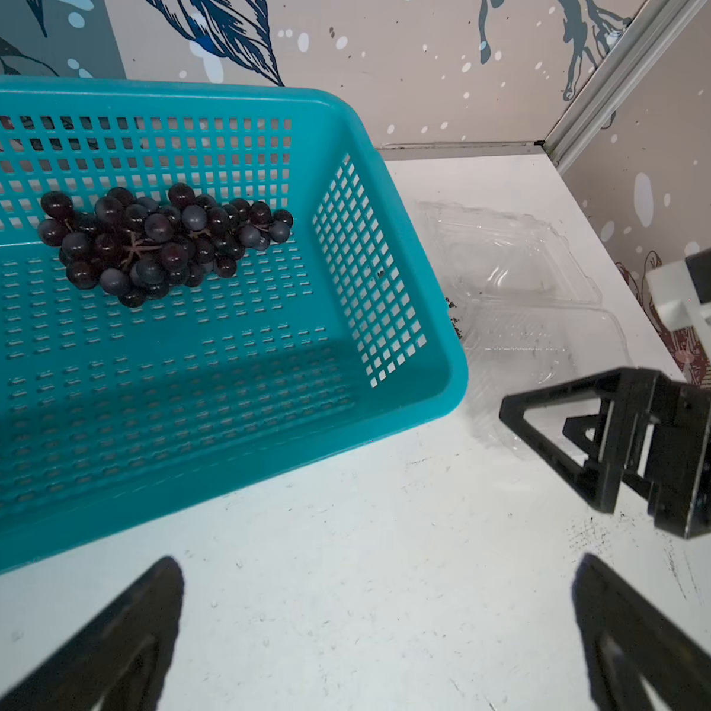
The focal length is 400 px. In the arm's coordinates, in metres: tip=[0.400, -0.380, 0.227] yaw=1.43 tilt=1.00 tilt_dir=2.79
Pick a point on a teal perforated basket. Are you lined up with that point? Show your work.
Teal perforated basket: pixel (24, 416)
Spot straight below the gripper: (277, 578)
Gap right in the picture ≈ -0.173 m
Gap up in the picture ≈ 0.087 m
Picture right, in the arm's axes = (cos(yaw), sin(yaw)) = (cos(1.43), sin(1.43)) = (0.140, 0.990)
Picture up, in the arm's axes = (-sin(yaw), cos(yaw)) = (-0.990, 0.140)
Move = gap right * picture right + gap up * picture up = -0.173 * (0.140, 0.990) + 0.087 * (-0.990, 0.140) = (-0.110, -0.159) m
Goal = tip + move = (0.400, -0.380) + (-0.110, -0.159) = (0.290, -0.539) m
Length of the move = sqrt((-0.110)^2 + (-0.159)^2) = 0.193 m
Lined up (within 0.02 m)? 0.193 >= 0.02, so no
